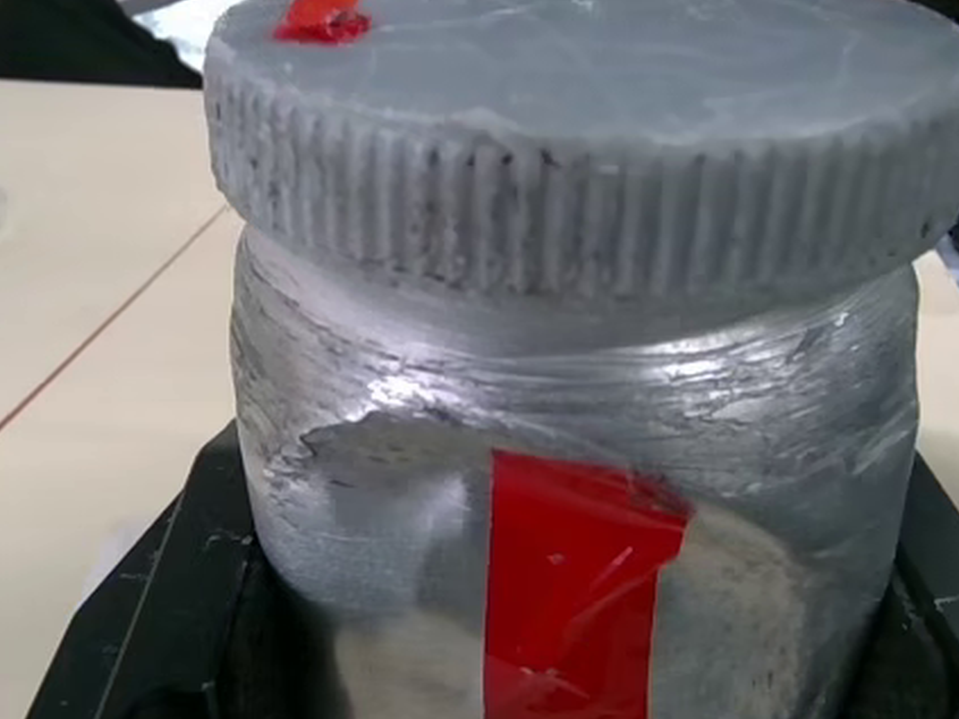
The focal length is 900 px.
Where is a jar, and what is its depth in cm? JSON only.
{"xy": [583, 572], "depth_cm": 5.6}
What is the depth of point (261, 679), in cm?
6.5
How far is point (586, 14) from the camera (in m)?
0.06
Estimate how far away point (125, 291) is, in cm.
40.6
